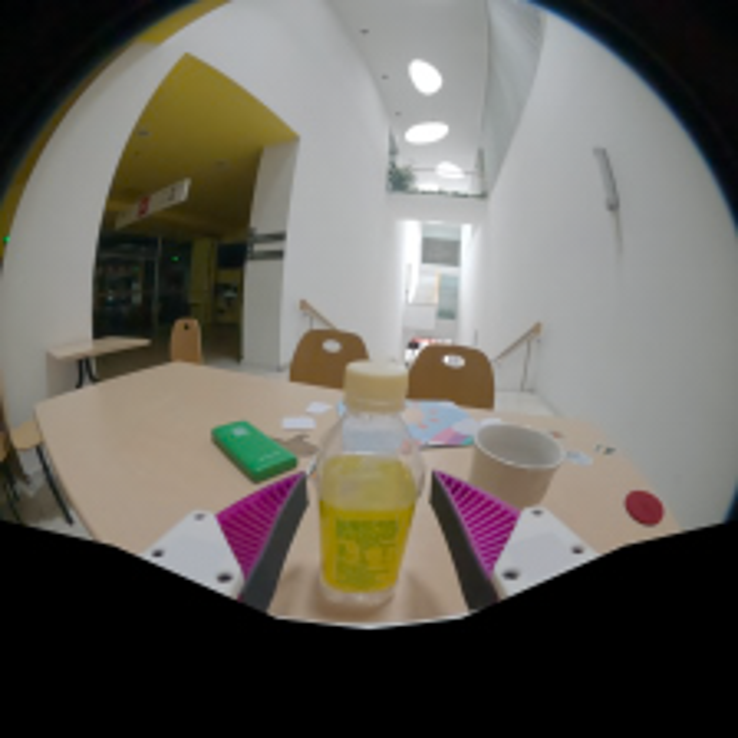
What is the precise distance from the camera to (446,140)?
5968 millimetres

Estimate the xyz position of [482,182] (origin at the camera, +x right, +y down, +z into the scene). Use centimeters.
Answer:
(307.8, -502.7, 619.6)

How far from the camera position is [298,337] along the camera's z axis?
150.63 inches

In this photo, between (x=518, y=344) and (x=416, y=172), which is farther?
(x=416, y=172)

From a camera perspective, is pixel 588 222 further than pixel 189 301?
No

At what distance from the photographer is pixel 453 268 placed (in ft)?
23.402

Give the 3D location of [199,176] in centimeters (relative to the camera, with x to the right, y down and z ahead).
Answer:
(-287.0, -323.1, 336.1)

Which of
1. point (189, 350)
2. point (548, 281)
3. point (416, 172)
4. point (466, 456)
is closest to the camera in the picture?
point (466, 456)

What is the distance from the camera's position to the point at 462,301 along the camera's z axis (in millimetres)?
7228

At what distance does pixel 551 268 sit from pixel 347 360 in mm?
3075

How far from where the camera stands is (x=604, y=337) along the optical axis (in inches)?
70.13

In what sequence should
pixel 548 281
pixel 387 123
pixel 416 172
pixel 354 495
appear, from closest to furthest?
pixel 354 495 < pixel 548 281 < pixel 387 123 < pixel 416 172

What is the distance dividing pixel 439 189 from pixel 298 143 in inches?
193.87

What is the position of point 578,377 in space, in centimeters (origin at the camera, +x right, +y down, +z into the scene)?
(202.4, 9.2, 225.6)

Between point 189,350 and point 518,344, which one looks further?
point 518,344

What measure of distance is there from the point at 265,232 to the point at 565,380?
154.48 inches

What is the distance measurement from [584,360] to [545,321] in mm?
1140

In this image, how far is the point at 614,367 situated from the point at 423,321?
6.079 meters

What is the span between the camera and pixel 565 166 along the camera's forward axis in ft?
6.511

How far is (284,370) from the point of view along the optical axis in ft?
11.904

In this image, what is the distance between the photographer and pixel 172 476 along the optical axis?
27.0 centimetres

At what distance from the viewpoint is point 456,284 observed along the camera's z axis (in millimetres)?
7181

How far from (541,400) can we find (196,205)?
7.265m
